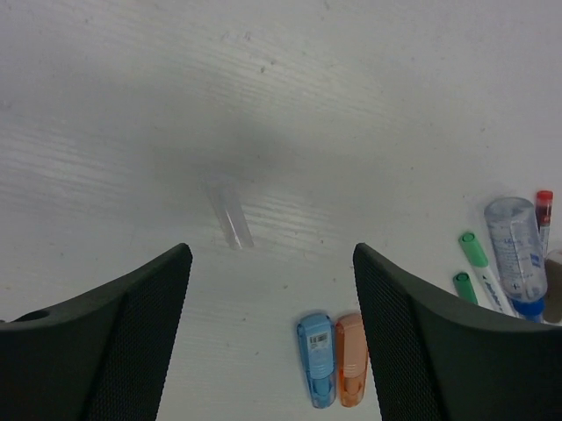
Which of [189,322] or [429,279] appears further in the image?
[429,279]

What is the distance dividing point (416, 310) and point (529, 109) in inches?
9.45

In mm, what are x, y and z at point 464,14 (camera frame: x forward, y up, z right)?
(211, 124, 110)

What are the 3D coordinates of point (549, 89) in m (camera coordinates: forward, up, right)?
(0.247, 0.090, 0.191)

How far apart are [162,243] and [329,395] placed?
7.04 inches

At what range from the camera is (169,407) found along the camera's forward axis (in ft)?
0.79

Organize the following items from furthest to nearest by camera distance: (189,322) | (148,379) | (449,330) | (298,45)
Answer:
1. (189,322)
2. (298,45)
3. (148,379)
4. (449,330)

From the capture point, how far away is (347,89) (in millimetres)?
205

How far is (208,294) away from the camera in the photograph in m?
0.22

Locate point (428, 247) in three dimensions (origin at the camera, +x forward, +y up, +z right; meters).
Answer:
(0.260, -0.027, 0.109)

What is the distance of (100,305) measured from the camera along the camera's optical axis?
80 millimetres

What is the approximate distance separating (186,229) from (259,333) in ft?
0.31

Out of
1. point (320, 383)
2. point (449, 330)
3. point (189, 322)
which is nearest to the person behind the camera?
point (449, 330)

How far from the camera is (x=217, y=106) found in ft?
0.61

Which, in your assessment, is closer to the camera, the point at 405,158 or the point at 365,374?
the point at 405,158

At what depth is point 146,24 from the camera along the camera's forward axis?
6.55 inches

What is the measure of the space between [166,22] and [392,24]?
0.13 meters

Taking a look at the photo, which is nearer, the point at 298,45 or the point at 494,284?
the point at 298,45

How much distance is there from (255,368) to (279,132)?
0.17 metres

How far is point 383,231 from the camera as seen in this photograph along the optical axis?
0.800ft

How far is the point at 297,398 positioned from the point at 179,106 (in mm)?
232

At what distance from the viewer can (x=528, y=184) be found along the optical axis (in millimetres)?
270

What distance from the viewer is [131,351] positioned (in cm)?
9.2
